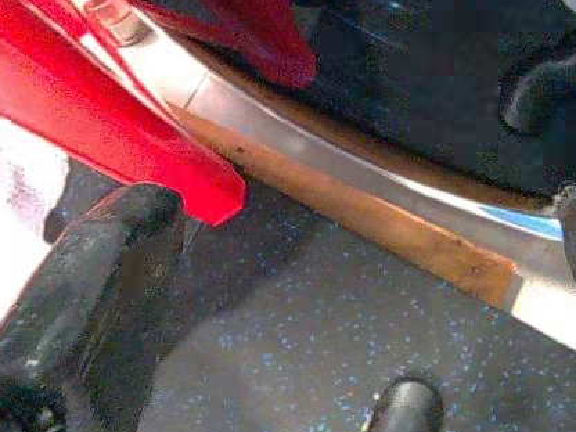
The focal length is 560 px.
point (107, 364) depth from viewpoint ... 6.6 centimeters
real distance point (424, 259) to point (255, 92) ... 28.8 centimeters
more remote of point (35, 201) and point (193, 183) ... Point (35, 201)
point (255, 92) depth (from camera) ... 61.3 centimeters
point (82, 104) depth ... 37.5 centimeters
